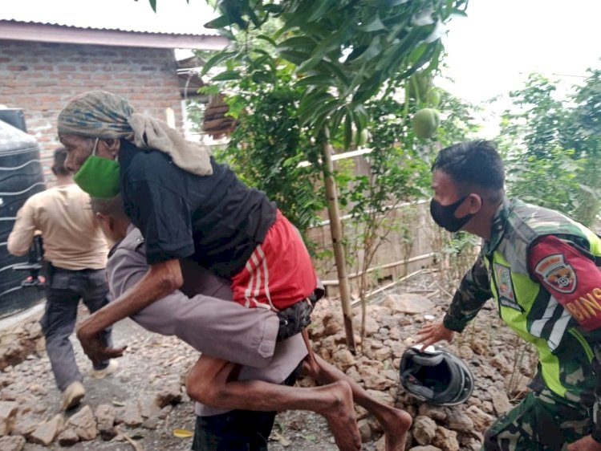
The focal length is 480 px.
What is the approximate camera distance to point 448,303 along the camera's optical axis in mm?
4673

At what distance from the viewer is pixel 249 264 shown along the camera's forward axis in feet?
6.35

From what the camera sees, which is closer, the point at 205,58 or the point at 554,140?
the point at 554,140

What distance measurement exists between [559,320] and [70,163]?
193 cm

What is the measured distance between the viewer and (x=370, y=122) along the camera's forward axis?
3.07 m

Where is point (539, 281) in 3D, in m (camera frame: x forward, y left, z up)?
(1.71, -0.84, -0.20)

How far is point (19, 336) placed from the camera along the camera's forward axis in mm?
4611

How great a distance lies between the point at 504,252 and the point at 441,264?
2832 millimetres

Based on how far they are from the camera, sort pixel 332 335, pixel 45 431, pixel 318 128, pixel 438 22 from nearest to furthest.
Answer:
pixel 438 22 < pixel 318 128 < pixel 45 431 < pixel 332 335

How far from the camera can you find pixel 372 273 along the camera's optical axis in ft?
17.9

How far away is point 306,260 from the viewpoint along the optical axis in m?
2.11

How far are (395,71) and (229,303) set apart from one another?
104cm

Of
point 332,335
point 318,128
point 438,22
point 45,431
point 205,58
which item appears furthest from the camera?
point 205,58

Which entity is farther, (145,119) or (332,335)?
(332,335)

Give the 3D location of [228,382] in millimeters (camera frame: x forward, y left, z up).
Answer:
(1929, 288, -625)

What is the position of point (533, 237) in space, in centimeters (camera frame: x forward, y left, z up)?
(171, -82, -4)

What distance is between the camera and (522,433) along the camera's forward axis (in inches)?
74.7

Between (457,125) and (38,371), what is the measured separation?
4.12m

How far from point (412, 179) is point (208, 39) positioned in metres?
5.37

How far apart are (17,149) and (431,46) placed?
4.52 m

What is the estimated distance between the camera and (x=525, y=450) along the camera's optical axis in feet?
6.21

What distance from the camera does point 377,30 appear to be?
1419mm

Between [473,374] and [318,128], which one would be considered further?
[473,374]
